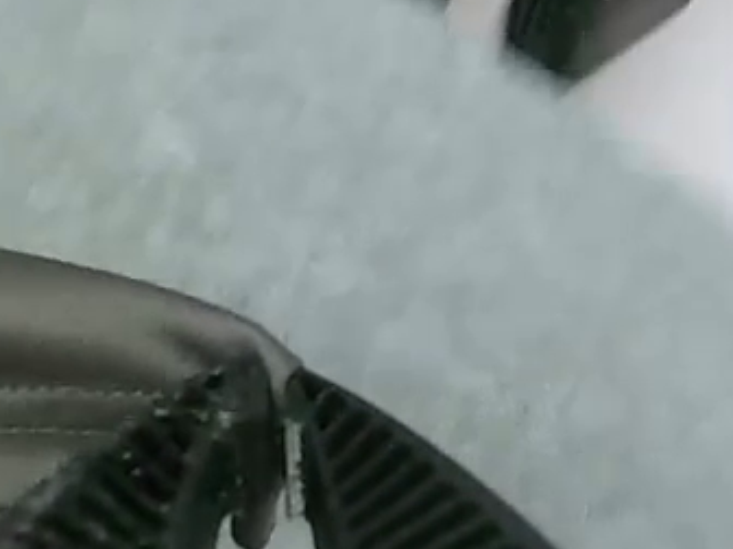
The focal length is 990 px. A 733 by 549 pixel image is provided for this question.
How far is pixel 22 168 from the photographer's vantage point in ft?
0.951

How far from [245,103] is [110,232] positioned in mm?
70

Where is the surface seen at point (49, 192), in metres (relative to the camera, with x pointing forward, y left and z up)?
(0.291, 0.095, 0.024)

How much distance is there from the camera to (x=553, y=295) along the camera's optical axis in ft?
1.174

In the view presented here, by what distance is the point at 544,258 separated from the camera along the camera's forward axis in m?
0.363

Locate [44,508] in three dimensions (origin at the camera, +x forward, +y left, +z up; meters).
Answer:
(0.098, 0.032, -0.023)

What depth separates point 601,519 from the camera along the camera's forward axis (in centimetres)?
33.0

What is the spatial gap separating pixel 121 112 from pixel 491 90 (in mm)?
146

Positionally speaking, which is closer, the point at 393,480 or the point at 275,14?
the point at 393,480

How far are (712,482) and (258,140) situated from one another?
195mm

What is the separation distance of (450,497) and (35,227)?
0.213m

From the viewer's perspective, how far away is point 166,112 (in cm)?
31.9

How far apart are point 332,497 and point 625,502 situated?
9.86 inches

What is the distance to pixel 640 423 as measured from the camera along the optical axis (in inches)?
13.73

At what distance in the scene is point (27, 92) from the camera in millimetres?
298

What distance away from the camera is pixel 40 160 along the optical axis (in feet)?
0.963

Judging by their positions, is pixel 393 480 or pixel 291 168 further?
pixel 291 168

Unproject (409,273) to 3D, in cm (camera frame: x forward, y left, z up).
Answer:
(34.1, -1.5, 0.0)

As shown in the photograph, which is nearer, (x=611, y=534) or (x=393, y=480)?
(x=393, y=480)

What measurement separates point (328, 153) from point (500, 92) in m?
0.082

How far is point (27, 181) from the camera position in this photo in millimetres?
289
